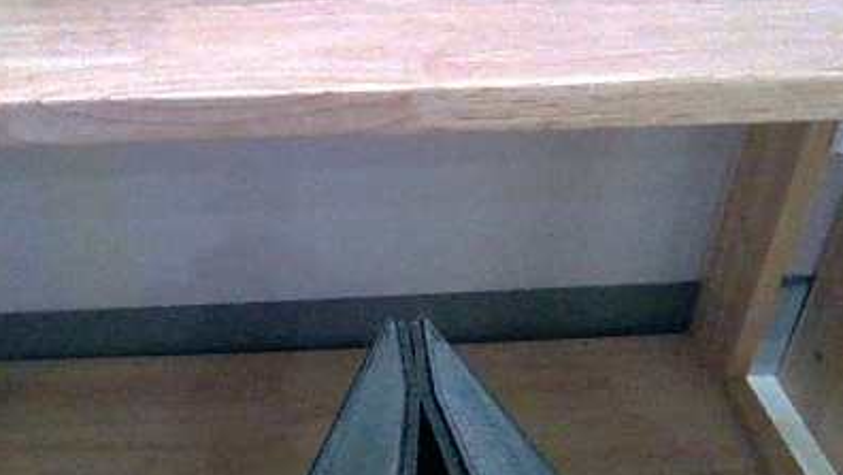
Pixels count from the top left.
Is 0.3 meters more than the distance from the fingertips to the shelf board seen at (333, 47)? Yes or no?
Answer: Yes.
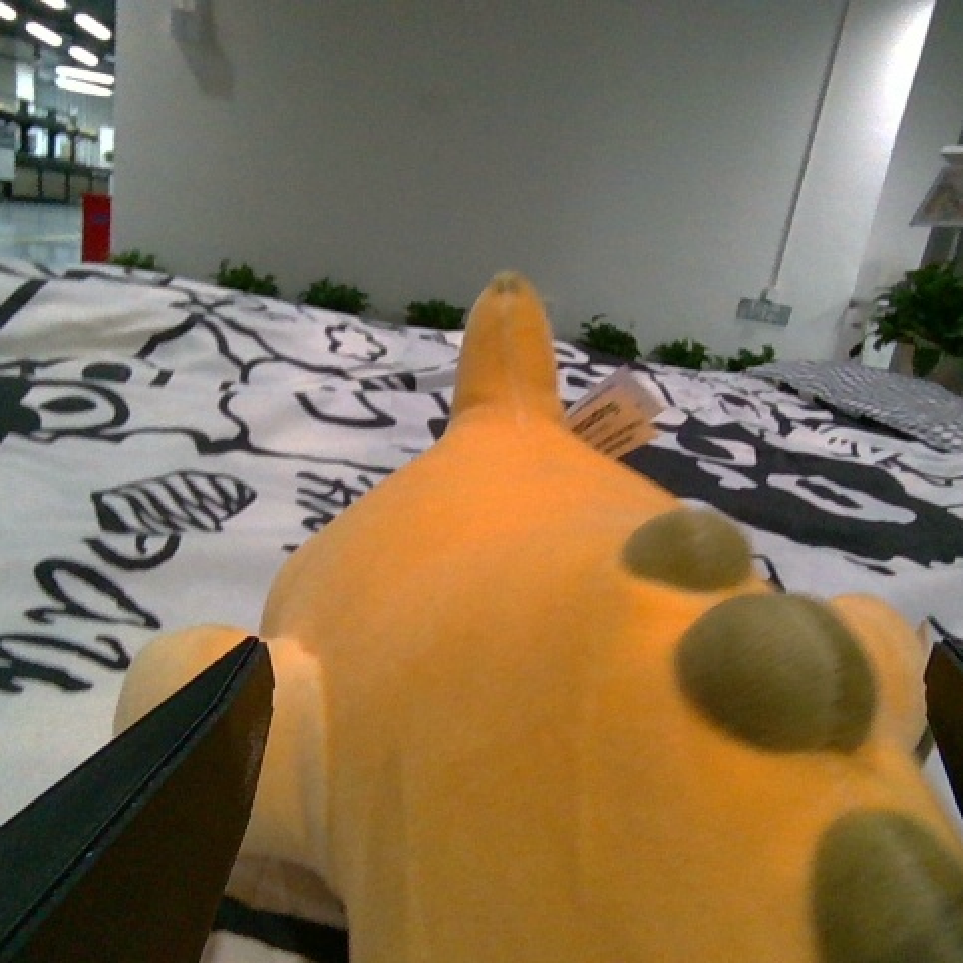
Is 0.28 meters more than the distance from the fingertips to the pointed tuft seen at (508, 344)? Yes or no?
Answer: Yes.
